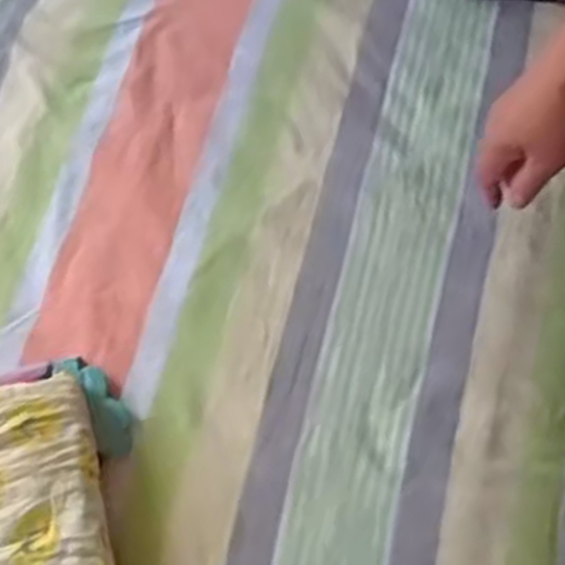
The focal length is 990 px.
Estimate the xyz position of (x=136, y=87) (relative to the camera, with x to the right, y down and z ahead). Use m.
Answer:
(-0.162, -0.216, 1.095)

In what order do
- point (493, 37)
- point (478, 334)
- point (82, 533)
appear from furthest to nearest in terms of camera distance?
point (493, 37) → point (478, 334) → point (82, 533)

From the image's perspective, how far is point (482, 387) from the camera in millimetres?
961

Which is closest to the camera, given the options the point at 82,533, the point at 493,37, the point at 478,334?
the point at 82,533

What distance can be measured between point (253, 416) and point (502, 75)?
0.464m

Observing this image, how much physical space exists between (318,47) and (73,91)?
285mm

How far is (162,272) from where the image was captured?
102.8 centimetres

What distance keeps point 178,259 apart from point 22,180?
207 mm

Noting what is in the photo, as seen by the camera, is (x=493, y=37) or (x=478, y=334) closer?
(x=478, y=334)

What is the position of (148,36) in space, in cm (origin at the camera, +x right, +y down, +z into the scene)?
(-15.6, -28.7, 114.7)

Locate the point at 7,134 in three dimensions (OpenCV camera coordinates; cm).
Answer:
(-30.4, -16.4, 110.4)

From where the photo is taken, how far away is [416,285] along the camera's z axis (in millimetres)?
1009

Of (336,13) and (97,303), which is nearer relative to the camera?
(97,303)

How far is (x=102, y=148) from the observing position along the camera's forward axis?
41.99 inches

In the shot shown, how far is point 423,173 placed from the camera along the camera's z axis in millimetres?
1045

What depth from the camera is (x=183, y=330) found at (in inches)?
39.47

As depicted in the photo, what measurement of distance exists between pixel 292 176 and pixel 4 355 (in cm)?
34.5

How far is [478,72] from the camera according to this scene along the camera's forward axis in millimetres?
1085

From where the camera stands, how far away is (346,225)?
1.038 metres

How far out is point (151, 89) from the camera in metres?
1.096

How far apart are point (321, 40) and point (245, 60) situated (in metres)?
0.105

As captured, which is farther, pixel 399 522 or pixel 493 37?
pixel 493 37

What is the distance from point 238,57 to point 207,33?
83 mm
